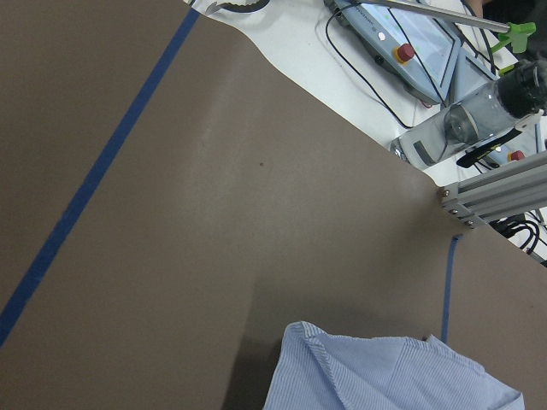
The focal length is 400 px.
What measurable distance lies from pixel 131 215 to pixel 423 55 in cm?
66.5

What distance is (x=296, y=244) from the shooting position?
375 mm

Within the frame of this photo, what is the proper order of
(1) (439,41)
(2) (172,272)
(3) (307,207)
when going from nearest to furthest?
(2) (172,272)
(3) (307,207)
(1) (439,41)

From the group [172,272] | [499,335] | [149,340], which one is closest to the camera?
[149,340]

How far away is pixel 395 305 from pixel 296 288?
0.418 ft

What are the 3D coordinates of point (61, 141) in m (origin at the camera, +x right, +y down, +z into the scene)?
(-0.155, -0.048, 0.290)

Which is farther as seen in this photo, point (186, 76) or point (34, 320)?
point (186, 76)

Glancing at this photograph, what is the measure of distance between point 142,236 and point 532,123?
0.48 meters

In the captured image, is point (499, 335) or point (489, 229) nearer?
point (499, 335)

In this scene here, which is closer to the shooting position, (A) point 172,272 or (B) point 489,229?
(A) point 172,272

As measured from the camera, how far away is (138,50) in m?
0.34

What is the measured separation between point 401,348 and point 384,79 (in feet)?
1.63

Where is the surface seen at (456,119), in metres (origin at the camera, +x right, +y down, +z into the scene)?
(0.261, -0.126, 0.567)

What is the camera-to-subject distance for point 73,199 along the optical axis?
0.28 meters

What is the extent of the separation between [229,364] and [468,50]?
0.90 metres

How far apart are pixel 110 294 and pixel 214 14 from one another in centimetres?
41.8

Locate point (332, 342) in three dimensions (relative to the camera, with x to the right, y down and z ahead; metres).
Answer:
(0.053, 0.122, 0.361)

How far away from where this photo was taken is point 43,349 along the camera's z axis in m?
0.25

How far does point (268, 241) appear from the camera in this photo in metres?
0.36

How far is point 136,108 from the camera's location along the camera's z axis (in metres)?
0.33

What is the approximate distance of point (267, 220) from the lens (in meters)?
0.37

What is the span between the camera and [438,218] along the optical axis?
50.3cm

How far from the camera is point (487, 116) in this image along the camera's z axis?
1.748ft
